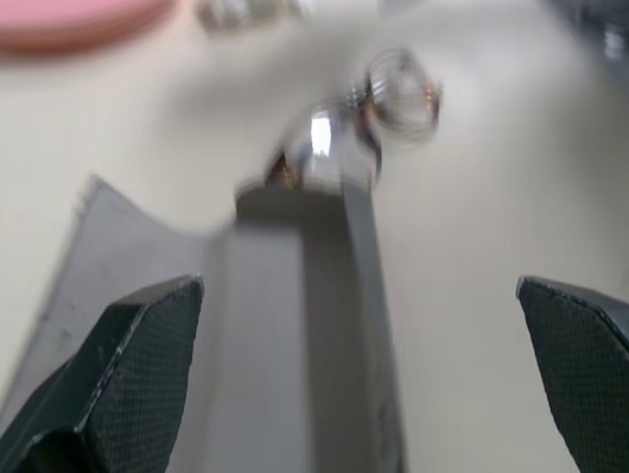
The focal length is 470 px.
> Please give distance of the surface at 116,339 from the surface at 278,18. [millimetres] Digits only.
347
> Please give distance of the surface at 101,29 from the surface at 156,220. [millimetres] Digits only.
199
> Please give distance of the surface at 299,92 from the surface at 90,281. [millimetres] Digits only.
166
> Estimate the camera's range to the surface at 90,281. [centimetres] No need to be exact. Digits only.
19
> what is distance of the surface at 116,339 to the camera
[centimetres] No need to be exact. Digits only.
7
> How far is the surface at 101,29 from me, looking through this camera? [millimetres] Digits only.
336
